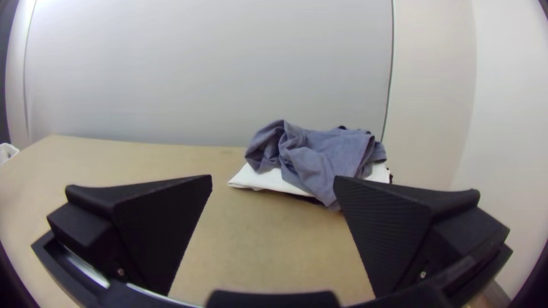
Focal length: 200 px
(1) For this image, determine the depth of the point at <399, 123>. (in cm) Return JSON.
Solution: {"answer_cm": 72.1}
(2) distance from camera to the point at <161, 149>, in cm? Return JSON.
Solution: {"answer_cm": 49.6}
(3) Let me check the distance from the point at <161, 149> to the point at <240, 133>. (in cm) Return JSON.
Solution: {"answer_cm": 24.8}
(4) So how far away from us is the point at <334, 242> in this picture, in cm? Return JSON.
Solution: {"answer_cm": 23.6}
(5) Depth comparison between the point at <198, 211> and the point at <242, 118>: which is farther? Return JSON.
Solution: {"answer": "point at <242, 118>"}
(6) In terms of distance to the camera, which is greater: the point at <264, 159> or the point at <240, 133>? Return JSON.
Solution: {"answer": "point at <240, 133>"}
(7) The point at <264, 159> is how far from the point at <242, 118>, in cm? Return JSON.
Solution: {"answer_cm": 29.2}
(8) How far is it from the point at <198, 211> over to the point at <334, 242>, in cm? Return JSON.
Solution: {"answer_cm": 22.7}
